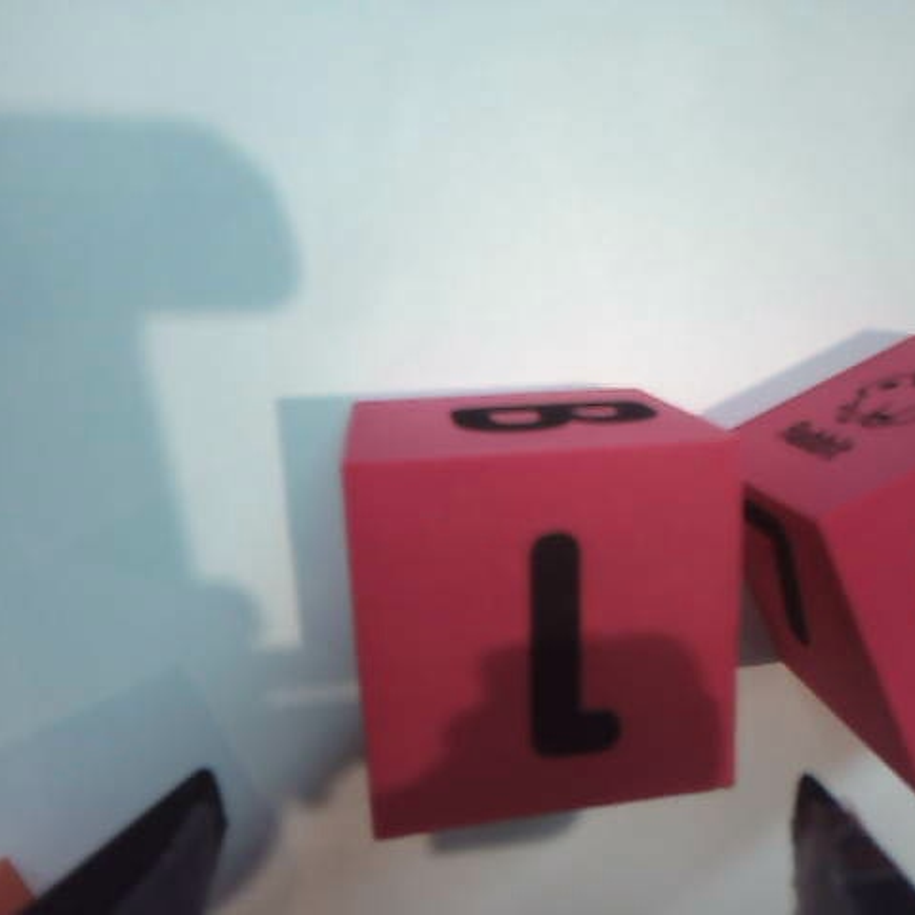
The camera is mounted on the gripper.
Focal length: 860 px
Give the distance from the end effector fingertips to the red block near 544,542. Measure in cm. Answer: 3.3cm
